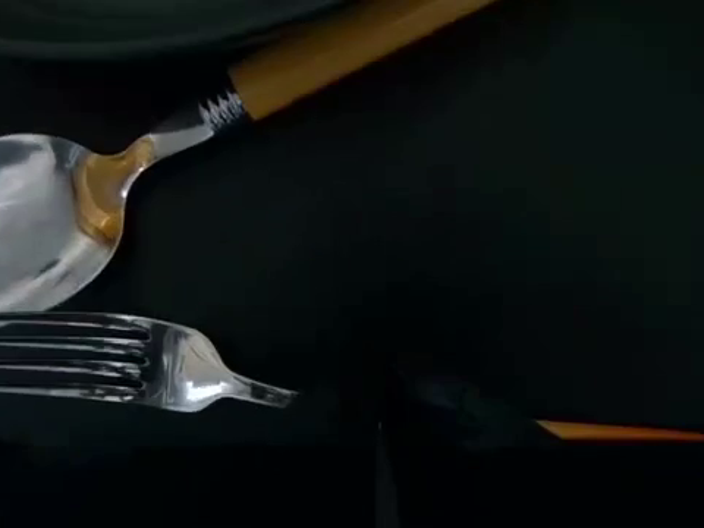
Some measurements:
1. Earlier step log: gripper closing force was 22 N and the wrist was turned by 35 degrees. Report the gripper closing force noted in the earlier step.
The gripper closing force was 22 N.
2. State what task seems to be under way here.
It looks like cutlery is being picked up or arranged.
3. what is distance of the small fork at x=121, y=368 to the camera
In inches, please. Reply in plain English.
The camera is separated from the small fork at x=121, y=368 by 4.4 inches.
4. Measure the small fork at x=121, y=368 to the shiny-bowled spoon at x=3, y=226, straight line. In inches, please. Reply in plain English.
Measured point to point, the small fork at x=121, y=368 and the shiny-bowled spoon at x=3, y=226 are 1.7 inches apart.
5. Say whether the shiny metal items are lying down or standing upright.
They are lying down.
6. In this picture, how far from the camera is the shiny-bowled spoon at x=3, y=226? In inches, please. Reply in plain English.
From where the picture was taken, the shiny-bowled spoon at x=3, y=226 is about 4.3 inches away.
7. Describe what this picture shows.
A shiny spoon with a yellowish-brown handle and a metal fork lie on a very dark surface, with the edge of a dark rounded object at the top left and a thin orange strip at the right.
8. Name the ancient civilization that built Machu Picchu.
The Inca
